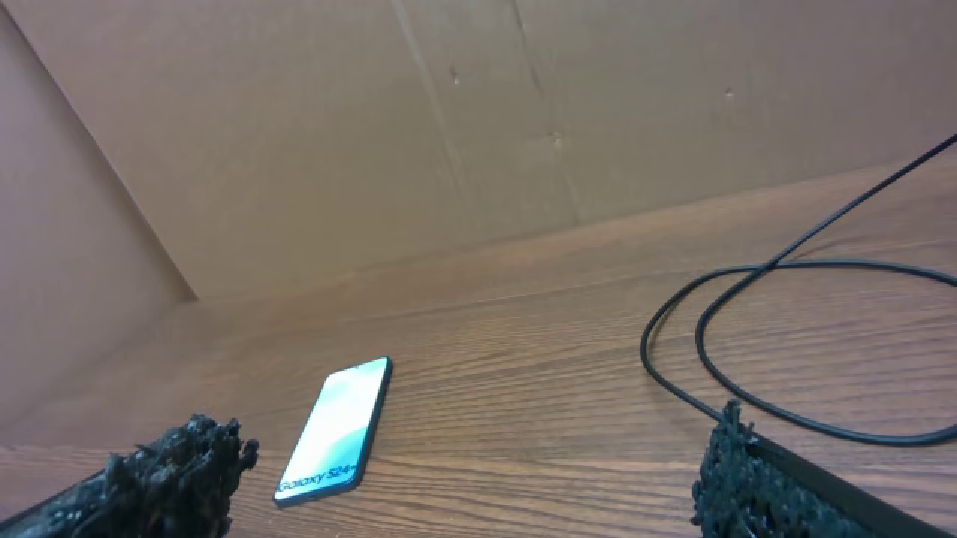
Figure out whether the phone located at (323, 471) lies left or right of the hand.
left
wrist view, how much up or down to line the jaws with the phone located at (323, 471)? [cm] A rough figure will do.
24cm down
